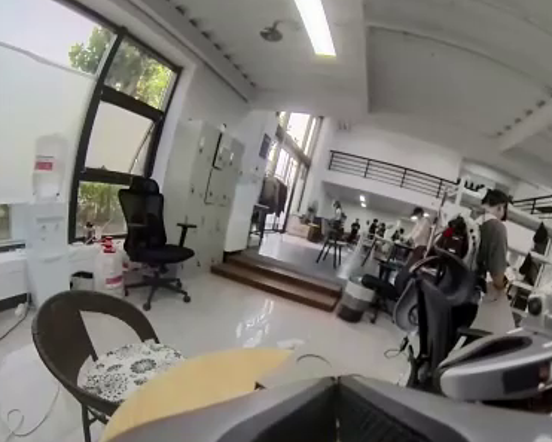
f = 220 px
Query: Work out which of the surface at (386, 427) and the surface at (307, 67) is closer to the camera.
Result: The surface at (386, 427) sits closer.
Query: Work out which of the surface at (362, 110) and the surface at (238, 325) is closer to the camera.
Result: The surface at (238, 325) sits closer.
Query: Work out which of the surface at (290, 139) and the surface at (231, 143) is closer to the camera.
Result: The surface at (231, 143) sits closer.
Query: distance from camera to the surface at (182, 151) in feet?
Result: 8.7 feet.
Query: How distant is the surface at (290, 139) from the surface at (182, 151) in feet?
Result: 9.4 feet
Query: How far is the surface at (362, 110) from the surface at (231, 143) in feet?
Result: The distance is about 6.1 feet.
Query: Find the distance between the surface at (386, 427) and the surface at (238, 325). (in feet)
Result: I'd say 6.9 feet.
